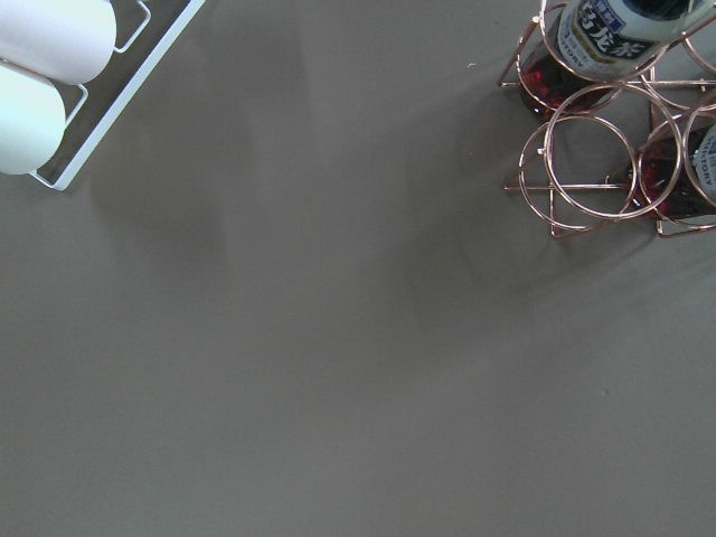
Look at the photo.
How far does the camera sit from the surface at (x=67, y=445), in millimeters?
434 millimetres
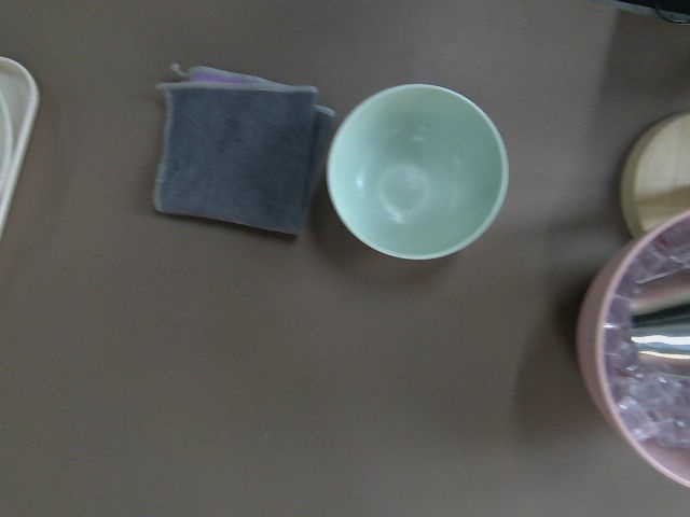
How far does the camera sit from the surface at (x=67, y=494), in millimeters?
402 millimetres
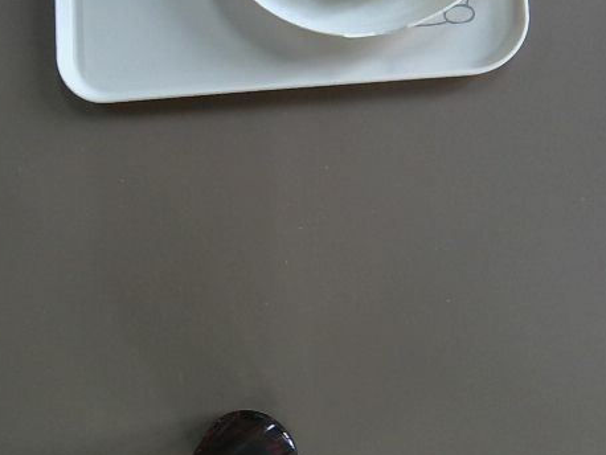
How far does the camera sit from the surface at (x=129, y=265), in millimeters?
411 millimetres
